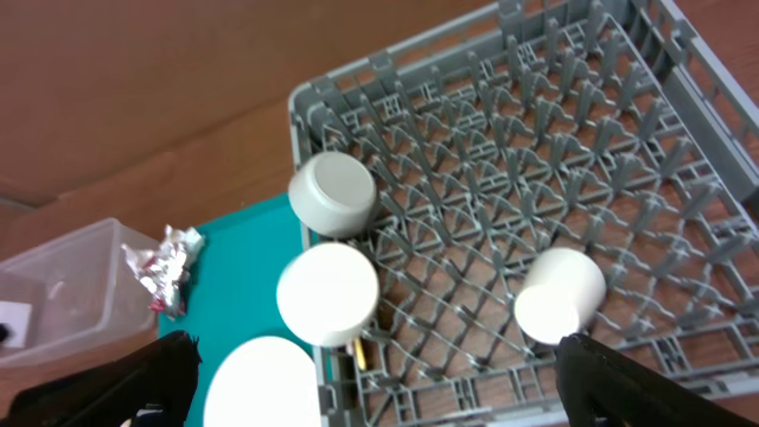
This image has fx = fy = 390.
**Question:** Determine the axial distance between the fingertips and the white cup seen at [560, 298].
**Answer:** 20.5 centimetres

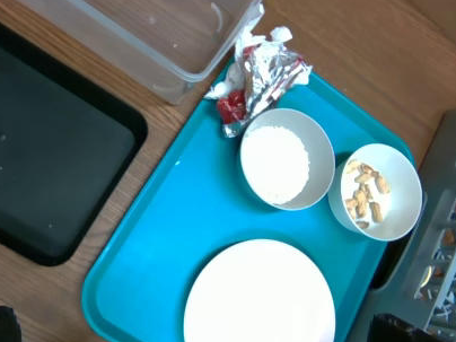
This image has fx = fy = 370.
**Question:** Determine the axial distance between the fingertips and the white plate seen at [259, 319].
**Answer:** 25.1 centimetres

